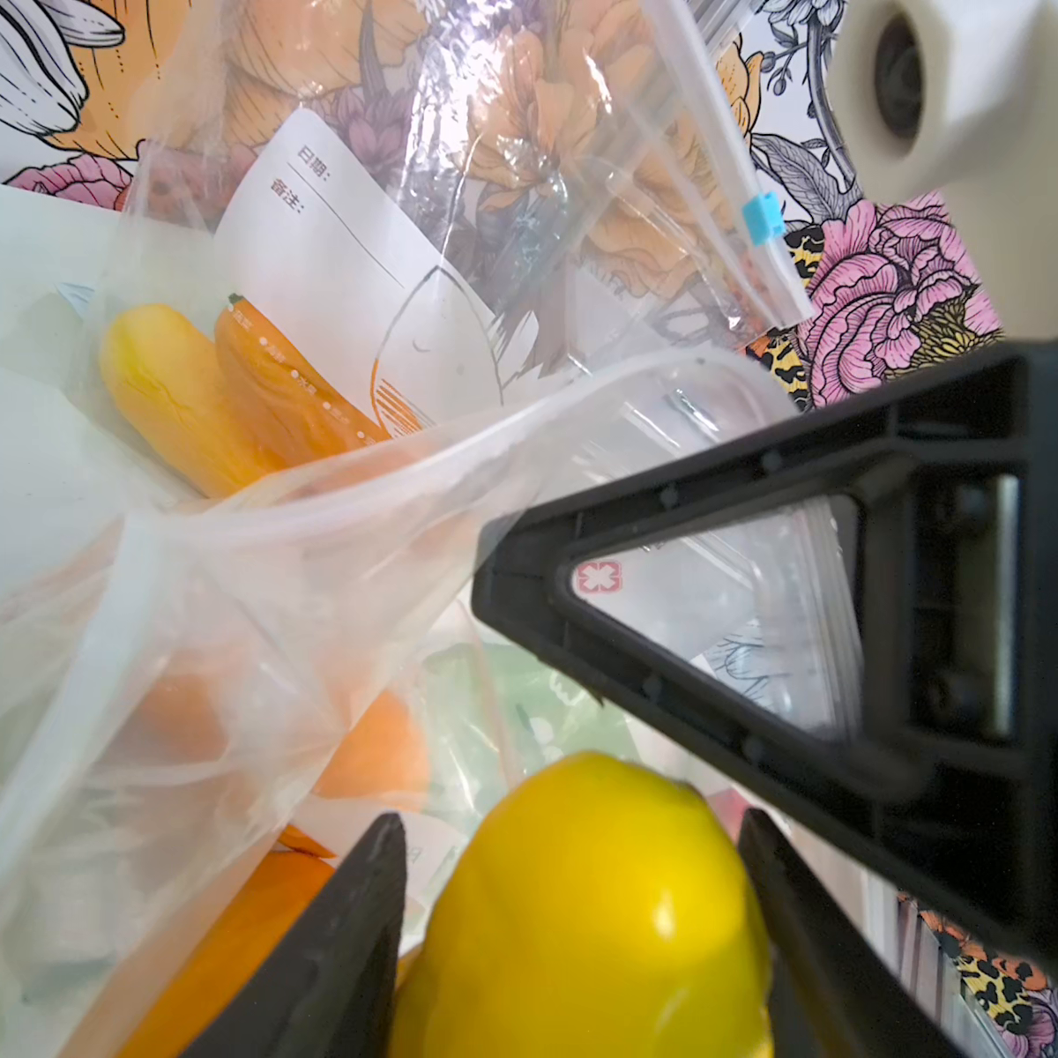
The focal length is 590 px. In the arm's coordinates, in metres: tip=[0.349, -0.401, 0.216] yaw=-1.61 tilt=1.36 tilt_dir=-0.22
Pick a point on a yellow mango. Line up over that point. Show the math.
Yellow mango: pixel (164, 383)
Spot straight below the gripper: (185, 1037)
Error right in the image: about -0.123 m
Error up in the image: about 0.222 m
Image right, in the arm's axes = (cos(yaw), sin(yaw)) = (cos(-1.61), sin(-1.61)) = (-0.039, -0.999)
Image up, in the arm's axes = (-sin(yaw), cos(yaw)) = (0.999, -0.039)
Move = error right * image right + error up * image up = -0.123 * (-0.039, -0.999) + 0.222 * (0.999, -0.039) = (0.227, 0.114) m
Goal = tip + move = (0.349, -0.401) + (0.227, 0.114) = (0.576, -0.287) m
Distance to move = sqrt(0.227^2 + 0.114^2) = 0.254 m
Lined up already (within 0.02 m)? 0.254 >= 0.02, so no
